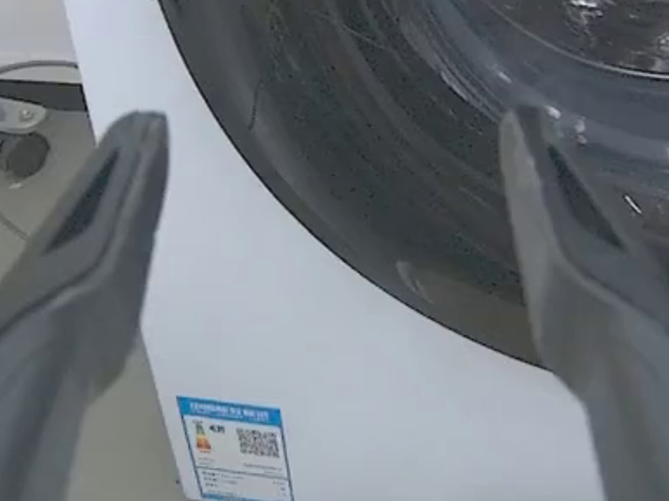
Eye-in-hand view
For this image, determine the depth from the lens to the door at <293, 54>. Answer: 34.7 centimetres
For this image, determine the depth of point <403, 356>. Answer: 48.7 centimetres
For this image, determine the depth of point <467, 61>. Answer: 37.8 centimetres
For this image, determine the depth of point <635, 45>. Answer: 38.6 centimetres
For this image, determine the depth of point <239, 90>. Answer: 35.2 centimetres
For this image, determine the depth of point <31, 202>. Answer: 94.5 centimetres
